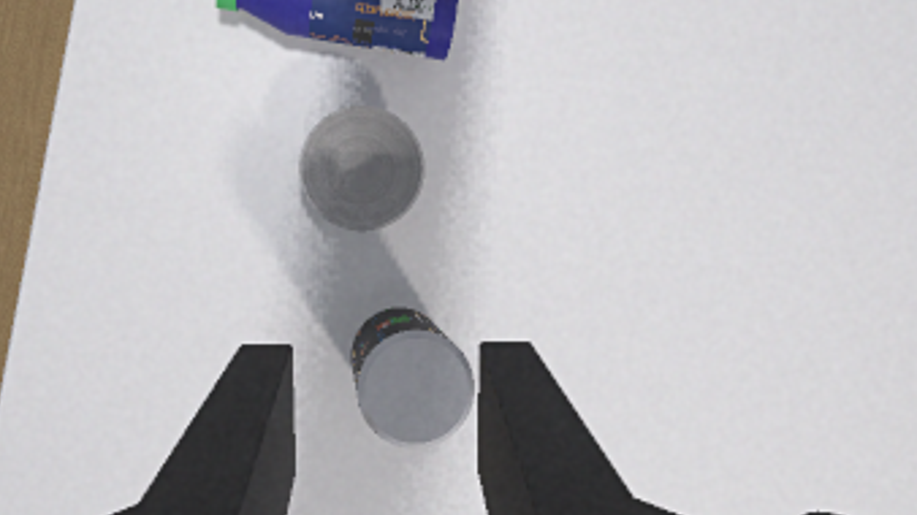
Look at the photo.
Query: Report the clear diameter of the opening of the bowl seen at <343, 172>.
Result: approx. 78mm
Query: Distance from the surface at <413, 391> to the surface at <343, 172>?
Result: approx. 179mm
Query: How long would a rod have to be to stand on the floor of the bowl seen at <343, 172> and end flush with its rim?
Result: approx. 33mm
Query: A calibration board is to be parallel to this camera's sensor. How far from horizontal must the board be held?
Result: approx. 9°
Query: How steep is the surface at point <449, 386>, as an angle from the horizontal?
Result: approx. 0°
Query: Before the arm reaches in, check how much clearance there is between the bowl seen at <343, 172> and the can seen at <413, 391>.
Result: approx. 56mm
